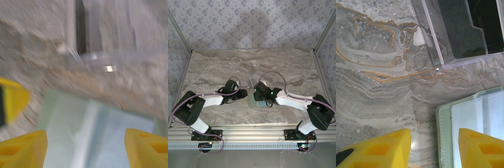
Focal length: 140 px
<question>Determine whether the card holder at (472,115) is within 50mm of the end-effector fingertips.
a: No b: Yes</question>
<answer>a</answer>
